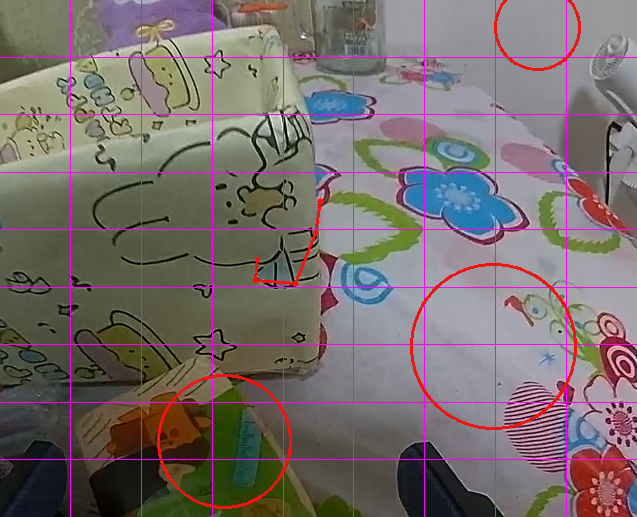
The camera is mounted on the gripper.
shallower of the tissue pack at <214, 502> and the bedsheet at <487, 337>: The tissue pack.
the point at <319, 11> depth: 0.425 metres.
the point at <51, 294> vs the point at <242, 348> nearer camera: The point at <51, 294>.
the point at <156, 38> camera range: 0.407 metres.
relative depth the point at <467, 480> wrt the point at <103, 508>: 0.030 metres.
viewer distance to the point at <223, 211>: 0.108 metres.
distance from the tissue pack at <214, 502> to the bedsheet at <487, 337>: 0.128 metres.
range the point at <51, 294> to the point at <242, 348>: 0.065 metres.
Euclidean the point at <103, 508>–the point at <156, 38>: 0.448 metres.
